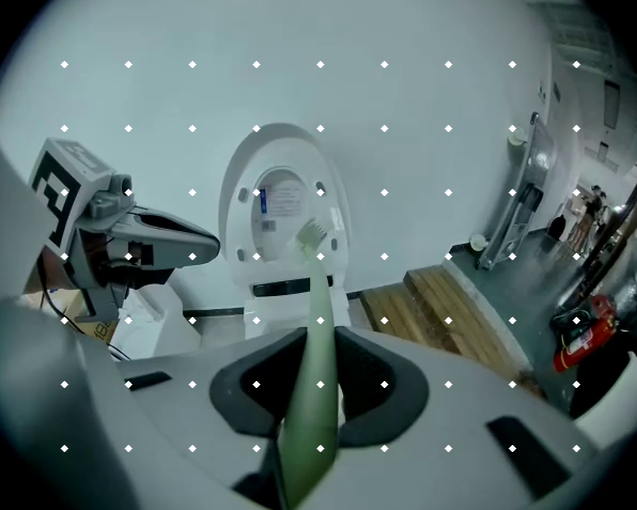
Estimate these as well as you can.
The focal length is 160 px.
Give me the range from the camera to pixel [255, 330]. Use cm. Approx. 56.8 centimetres
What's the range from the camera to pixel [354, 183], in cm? Approx. 60.8 centimetres
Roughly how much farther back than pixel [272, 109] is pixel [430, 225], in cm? Approx. 44.2 centimetres
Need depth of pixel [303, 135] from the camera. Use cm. Approx. 41.0 centimetres
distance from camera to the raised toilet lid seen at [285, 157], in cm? Approx. 42.8 centimetres
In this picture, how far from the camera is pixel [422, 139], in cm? Approx. 51.3 centimetres
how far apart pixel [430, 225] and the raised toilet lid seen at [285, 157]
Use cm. Approx. 86.6 centimetres
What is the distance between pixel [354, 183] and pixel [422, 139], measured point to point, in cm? Approx. 36.3 centimetres
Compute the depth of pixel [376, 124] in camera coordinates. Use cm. Approx. 46.5 centimetres
